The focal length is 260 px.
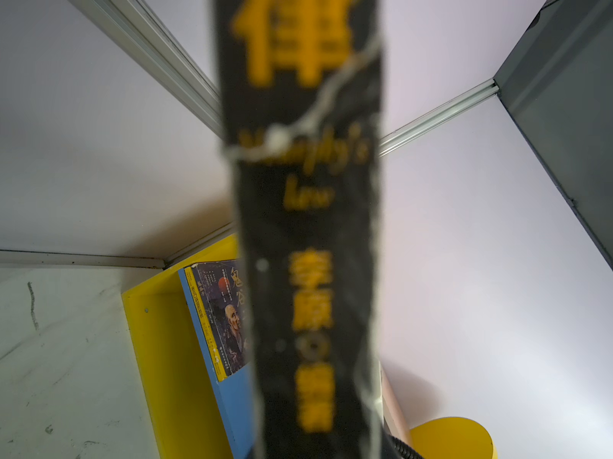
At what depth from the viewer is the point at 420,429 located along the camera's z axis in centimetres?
55.4

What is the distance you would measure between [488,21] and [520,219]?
395 millimetres

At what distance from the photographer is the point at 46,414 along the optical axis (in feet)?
1.209

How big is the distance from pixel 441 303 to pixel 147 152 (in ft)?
2.082

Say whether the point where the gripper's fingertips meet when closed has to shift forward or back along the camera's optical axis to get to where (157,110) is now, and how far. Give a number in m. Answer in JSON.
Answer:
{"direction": "forward", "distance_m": 0.222}

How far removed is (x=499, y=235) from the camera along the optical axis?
574 mm

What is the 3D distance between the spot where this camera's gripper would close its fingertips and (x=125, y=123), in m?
0.350

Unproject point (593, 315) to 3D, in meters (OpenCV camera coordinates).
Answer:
(0.614, 0.172, 0.513)

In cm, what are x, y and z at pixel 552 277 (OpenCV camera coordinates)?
(54.8, 10.0, 53.9)

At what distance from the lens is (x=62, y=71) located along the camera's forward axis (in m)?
0.243

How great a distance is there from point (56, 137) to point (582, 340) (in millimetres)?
940

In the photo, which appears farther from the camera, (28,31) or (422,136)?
(422,136)

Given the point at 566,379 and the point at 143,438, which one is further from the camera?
the point at 566,379

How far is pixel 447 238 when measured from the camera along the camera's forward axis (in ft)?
1.972

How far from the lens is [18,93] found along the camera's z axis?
0.246m

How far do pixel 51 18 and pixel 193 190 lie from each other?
0.995ft

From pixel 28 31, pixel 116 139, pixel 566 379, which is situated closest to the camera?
pixel 28 31

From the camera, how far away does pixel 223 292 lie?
57.0cm

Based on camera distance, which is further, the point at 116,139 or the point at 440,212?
the point at 440,212

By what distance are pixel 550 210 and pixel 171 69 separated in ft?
2.487

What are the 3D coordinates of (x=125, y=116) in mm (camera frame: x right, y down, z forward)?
(-204, -120, 307)

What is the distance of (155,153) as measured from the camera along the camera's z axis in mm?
379

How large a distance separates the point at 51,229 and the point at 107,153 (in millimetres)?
195

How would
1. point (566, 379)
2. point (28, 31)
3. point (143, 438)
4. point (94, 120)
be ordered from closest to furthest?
point (28, 31) → point (94, 120) → point (143, 438) → point (566, 379)

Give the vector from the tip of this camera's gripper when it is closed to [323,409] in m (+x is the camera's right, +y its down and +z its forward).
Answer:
(-0.002, -0.011, -0.035)

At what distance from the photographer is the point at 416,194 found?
2.067 feet

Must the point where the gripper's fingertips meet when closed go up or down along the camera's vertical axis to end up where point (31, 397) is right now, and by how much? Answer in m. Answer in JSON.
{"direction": "down", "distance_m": 0.154}
